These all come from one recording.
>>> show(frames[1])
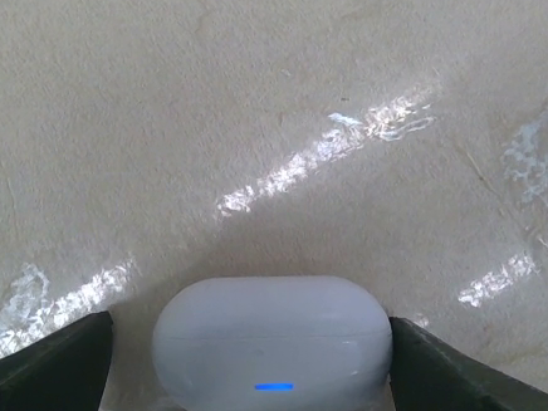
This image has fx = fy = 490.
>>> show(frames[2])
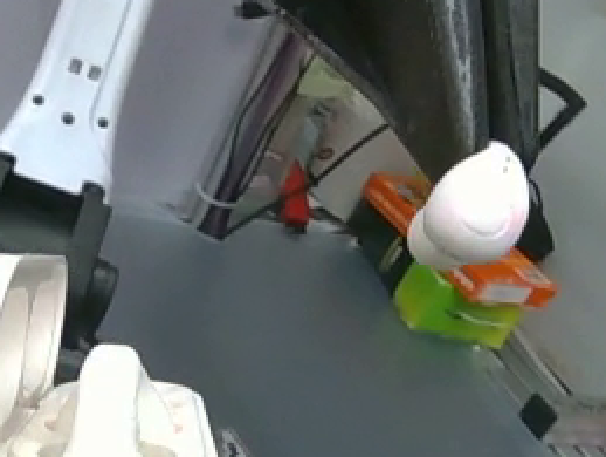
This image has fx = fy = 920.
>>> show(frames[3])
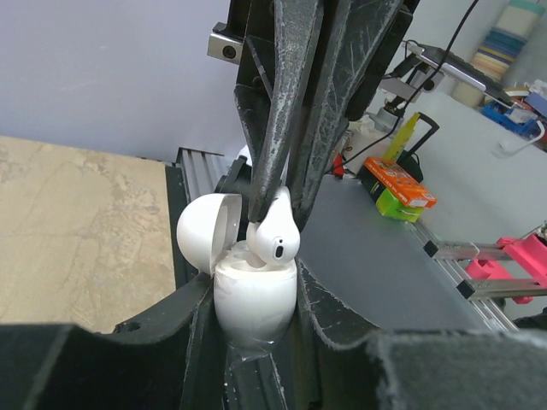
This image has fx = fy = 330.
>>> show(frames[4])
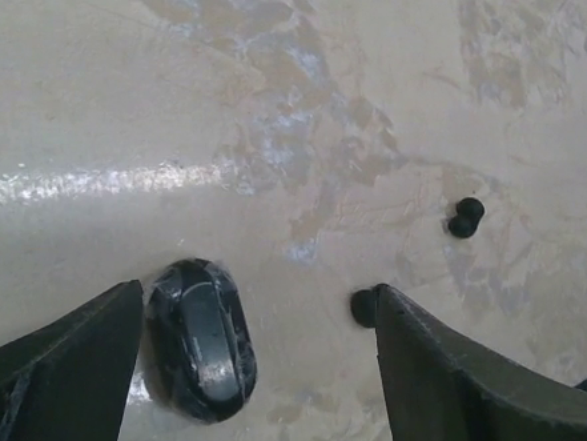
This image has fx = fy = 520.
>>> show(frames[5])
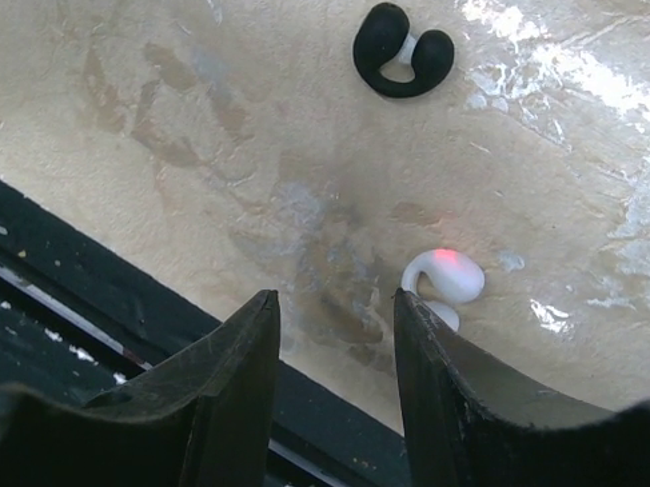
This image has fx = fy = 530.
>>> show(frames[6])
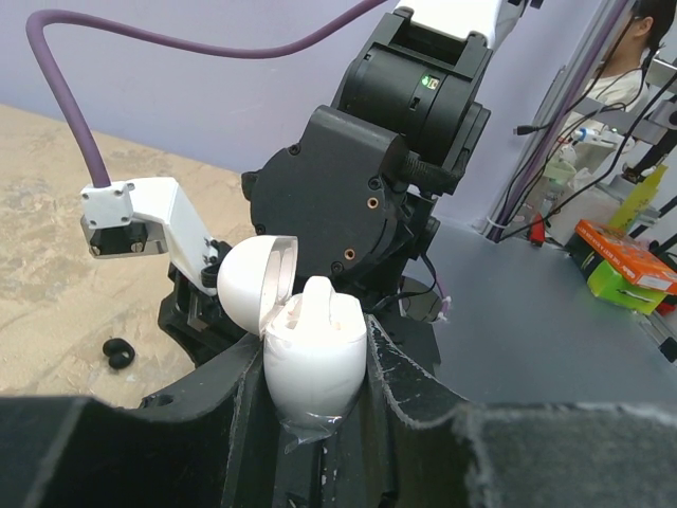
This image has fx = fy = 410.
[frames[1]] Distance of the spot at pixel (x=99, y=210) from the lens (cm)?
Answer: 15.1 centimeters.
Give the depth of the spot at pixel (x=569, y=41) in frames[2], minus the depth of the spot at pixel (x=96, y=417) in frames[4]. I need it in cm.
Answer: 275.6 centimeters.
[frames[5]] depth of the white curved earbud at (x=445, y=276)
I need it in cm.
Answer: 15.7 centimeters.
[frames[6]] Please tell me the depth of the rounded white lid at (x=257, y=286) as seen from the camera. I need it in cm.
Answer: 9.7 centimeters.
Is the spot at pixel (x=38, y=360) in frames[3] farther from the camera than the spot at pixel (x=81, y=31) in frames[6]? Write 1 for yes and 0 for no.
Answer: 0
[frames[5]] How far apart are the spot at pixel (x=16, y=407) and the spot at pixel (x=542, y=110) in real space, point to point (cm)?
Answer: 14.4 centimeters.
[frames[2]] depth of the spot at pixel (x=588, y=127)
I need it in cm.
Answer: 273.9 centimeters.
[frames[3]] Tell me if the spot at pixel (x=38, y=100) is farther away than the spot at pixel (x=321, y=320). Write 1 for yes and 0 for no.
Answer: 1
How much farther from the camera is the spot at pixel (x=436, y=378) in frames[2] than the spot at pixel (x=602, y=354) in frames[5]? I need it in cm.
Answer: 62.0 centimeters.
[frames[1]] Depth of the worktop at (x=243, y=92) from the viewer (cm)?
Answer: 15.3 centimeters.
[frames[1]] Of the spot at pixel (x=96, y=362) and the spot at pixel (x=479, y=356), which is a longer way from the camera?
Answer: The spot at pixel (x=479, y=356).
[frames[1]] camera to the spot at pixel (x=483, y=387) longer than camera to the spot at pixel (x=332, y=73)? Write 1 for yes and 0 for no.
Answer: 0
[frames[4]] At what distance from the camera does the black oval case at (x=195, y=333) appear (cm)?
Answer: 20.0 centimeters.
